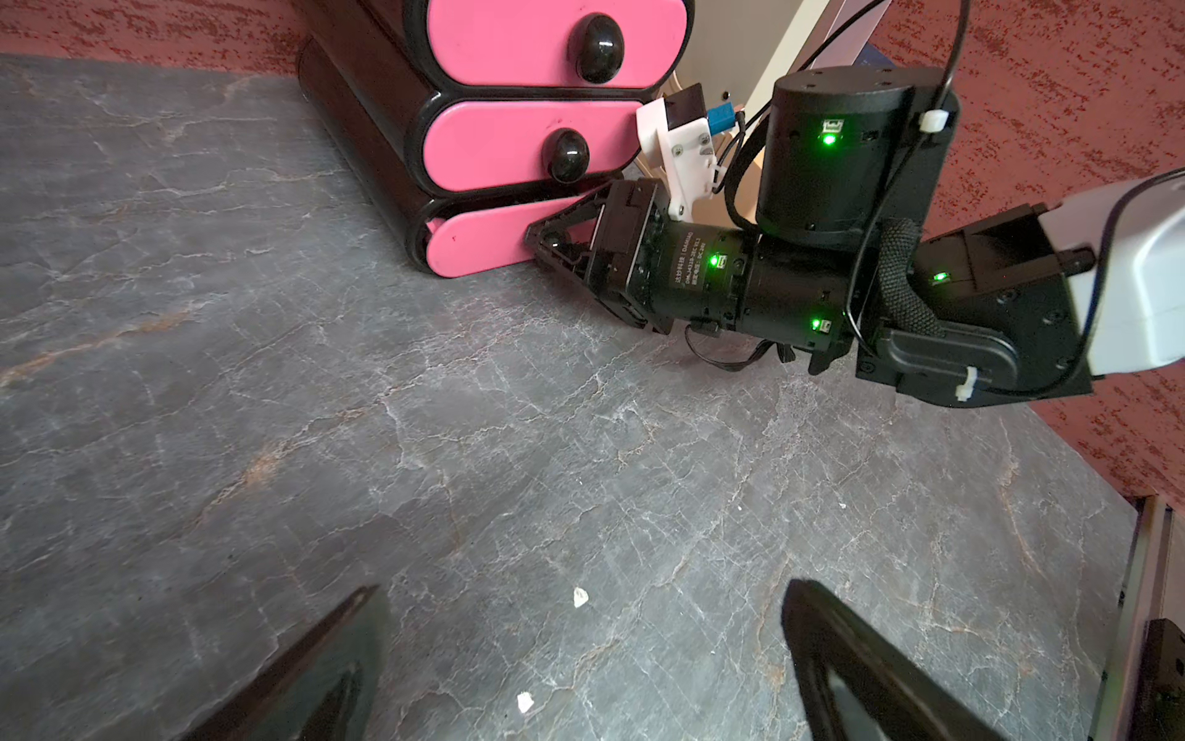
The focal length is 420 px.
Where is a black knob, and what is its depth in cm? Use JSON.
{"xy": [598, 42], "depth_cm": 21.9}
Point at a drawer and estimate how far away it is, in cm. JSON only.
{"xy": [475, 42], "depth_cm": 19.9}
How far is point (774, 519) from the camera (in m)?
0.287
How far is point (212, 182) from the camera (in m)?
0.285
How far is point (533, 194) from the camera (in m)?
0.307
